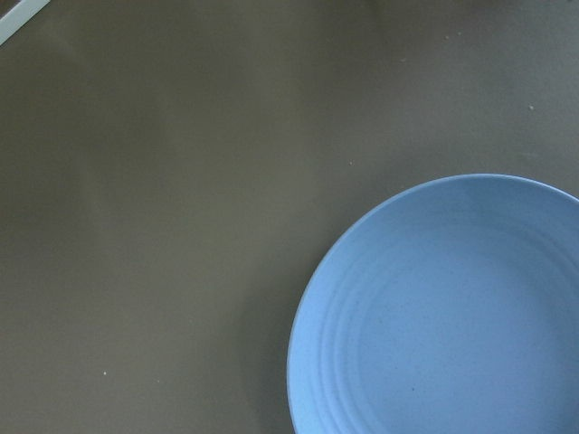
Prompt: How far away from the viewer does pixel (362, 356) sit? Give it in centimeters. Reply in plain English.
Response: Relative to the camera, pixel (362, 356) sits at a depth of 26.3 centimeters.

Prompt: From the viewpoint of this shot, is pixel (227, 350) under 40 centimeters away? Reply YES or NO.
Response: YES

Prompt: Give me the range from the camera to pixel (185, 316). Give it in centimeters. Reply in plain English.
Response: From the lens, pixel (185, 316) is about 26.5 centimeters away.

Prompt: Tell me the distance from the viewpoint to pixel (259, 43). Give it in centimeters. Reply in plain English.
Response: From where the picture was taken, pixel (259, 43) is about 26.3 centimeters away.

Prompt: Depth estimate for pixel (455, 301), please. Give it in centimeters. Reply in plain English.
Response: Pixel (455, 301) has a depth from the camera of 26.5 centimeters.

